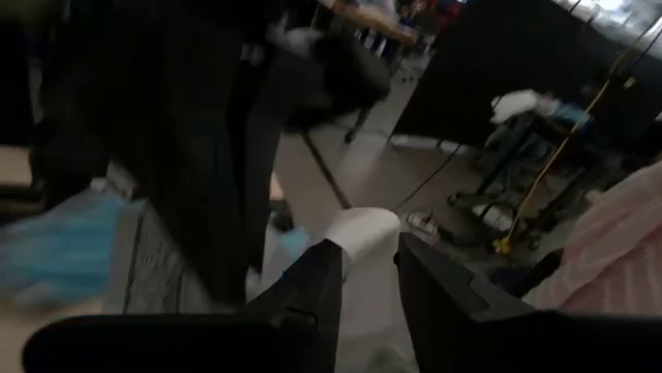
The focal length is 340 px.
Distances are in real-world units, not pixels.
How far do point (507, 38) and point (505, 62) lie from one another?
19.7 cm

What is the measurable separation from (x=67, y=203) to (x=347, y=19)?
7.130ft

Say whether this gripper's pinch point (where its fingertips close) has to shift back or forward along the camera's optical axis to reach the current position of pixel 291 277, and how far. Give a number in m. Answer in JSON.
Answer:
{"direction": "back", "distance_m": 0.036}

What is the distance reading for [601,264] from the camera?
2.358 ft

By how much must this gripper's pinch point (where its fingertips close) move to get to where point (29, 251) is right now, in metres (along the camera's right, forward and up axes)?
(-0.380, 0.293, -0.058)

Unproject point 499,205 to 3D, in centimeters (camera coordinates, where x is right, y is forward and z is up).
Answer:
(121.2, 244.9, -13.1)

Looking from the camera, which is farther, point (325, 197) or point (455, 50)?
point (455, 50)

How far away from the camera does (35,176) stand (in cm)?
45.8

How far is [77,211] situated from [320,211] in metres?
1.602

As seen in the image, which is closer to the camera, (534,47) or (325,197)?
(325,197)

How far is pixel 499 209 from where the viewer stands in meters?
2.429

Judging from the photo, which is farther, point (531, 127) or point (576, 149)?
point (531, 127)

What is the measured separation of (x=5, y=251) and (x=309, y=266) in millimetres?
497

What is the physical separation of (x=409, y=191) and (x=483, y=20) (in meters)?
1.508

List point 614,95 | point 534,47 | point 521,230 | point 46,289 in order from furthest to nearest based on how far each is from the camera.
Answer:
point 534,47 → point 521,230 → point 614,95 → point 46,289

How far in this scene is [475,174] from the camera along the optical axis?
3.569m

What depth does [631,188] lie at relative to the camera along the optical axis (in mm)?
749

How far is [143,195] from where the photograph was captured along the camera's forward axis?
0.100m

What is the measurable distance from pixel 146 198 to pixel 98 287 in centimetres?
45.4

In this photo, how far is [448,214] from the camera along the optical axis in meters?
2.657

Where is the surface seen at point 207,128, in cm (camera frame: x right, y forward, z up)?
(-3.4, 9.0, 1.6)

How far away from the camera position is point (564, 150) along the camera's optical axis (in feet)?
6.628

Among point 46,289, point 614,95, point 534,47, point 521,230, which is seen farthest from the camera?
point 534,47

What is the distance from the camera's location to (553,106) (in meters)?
2.155

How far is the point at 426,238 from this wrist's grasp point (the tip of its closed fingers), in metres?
2.252

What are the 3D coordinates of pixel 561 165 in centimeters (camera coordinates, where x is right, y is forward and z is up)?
(142.1, 207.7, 14.0)

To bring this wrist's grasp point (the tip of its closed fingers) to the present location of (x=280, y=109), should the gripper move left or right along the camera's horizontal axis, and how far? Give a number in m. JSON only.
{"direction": "left", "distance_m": 0.028}
